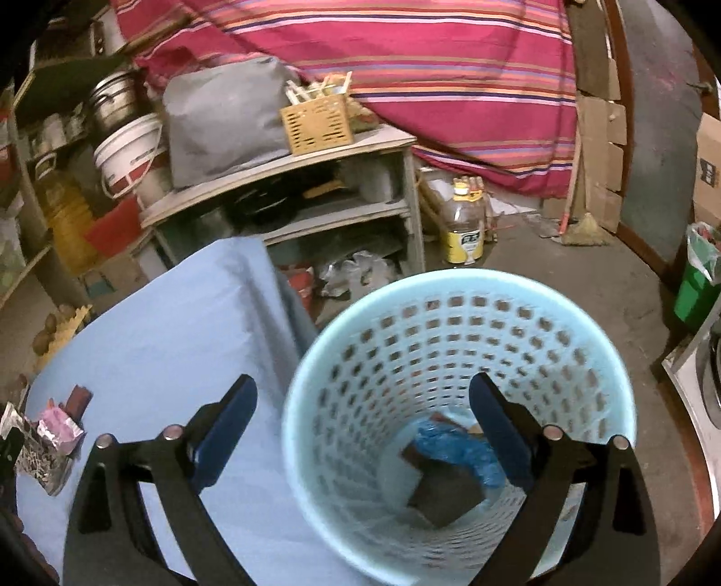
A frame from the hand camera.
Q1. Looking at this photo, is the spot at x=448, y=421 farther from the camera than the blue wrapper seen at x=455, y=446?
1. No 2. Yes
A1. 2.

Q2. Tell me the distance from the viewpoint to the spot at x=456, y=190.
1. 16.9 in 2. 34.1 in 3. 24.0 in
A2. 2.

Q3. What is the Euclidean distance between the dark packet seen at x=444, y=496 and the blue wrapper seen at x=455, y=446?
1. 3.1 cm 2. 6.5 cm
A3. 2.

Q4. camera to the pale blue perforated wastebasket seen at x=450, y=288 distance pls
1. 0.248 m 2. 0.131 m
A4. 1.

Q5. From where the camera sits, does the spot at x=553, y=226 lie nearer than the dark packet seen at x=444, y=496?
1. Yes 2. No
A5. 2.

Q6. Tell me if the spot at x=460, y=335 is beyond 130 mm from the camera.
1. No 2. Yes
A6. 2.

